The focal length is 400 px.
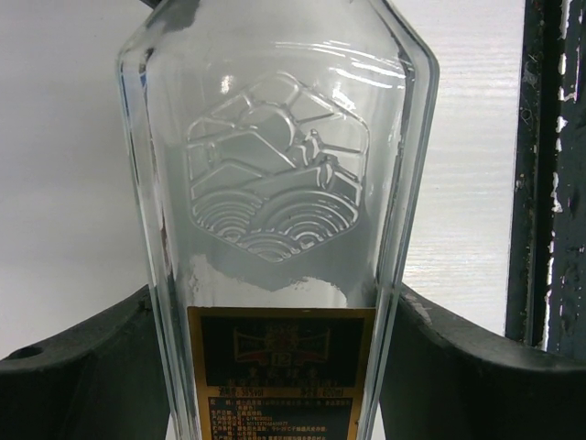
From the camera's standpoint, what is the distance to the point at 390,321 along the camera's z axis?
108 millimetres

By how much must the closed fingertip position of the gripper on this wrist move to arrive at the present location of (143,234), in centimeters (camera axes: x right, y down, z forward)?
(-9.1, -1.0, 10.3)

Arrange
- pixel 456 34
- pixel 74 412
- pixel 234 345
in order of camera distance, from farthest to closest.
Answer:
pixel 456 34, pixel 234 345, pixel 74 412

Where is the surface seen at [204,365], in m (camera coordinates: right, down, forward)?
(-0.021, 0.035, 0.093)

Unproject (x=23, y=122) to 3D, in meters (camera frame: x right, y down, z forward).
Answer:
(-0.171, -0.062, 0.244)

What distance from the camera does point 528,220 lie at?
0.248 meters

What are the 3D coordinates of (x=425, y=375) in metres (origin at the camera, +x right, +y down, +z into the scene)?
(0.028, 0.033, 0.083)

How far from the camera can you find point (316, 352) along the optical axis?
0.093 meters

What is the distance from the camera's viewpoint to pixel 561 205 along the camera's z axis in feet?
0.804

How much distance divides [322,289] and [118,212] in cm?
20.2

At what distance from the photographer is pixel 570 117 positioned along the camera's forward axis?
0.780 feet

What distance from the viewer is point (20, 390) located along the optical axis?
0.049 m

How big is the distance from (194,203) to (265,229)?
0.052 ft

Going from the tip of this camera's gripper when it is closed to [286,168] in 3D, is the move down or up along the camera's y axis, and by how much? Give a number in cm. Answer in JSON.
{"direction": "up", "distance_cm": 3.0}

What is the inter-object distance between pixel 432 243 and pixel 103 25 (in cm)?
24.3

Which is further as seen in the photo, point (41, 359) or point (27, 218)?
point (27, 218)

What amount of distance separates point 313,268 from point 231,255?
18 mm

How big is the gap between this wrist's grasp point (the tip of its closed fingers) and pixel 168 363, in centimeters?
5.3

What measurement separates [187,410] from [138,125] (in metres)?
0.191

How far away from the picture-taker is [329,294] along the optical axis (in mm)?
89

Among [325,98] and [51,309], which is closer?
[325,98]

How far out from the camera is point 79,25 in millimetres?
236

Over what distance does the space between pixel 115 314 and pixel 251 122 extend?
0.184ft

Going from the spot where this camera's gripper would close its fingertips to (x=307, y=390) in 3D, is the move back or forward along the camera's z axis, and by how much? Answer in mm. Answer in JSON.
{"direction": "back", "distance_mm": 52}

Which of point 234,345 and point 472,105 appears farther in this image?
point 472,105

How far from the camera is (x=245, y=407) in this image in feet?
0.322

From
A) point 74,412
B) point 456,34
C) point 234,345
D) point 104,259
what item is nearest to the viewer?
point 74,412
